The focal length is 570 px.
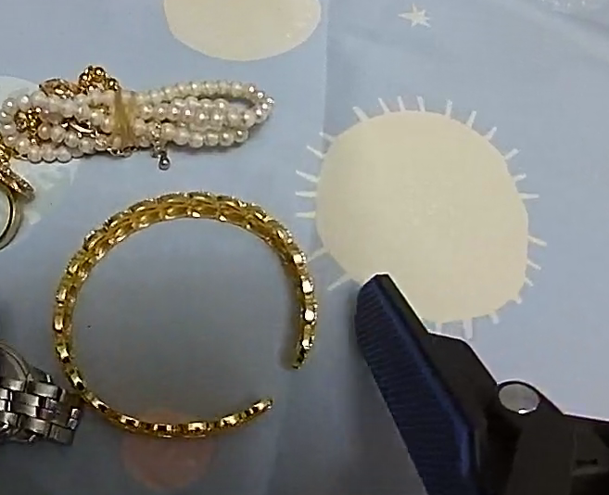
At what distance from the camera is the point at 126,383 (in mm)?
118

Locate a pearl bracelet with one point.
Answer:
(144, 113)

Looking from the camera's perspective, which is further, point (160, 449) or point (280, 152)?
point (280, 152)

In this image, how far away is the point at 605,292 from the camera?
14.6 centimetres

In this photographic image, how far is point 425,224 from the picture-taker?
5.70 inches

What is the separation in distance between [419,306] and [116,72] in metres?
0.103

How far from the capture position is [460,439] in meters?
0.079

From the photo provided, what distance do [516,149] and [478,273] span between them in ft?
0.139

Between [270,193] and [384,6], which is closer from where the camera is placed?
[270,193]

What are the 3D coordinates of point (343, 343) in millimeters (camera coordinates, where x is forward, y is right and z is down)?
(130, 9, 22)

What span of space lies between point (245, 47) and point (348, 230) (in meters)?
0.063

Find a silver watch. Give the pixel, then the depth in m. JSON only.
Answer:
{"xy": [41, 409], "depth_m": 0.108}

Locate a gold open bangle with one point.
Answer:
(185, 317)

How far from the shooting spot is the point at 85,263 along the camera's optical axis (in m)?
0.125

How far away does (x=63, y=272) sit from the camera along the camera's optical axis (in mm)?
125

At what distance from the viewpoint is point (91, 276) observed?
0.412 ft

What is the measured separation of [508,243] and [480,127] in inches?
1.43

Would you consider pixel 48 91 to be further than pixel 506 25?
No

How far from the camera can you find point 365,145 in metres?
0.152

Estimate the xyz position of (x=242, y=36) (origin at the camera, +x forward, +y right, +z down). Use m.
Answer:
(0.161, -0.017, -0.063)
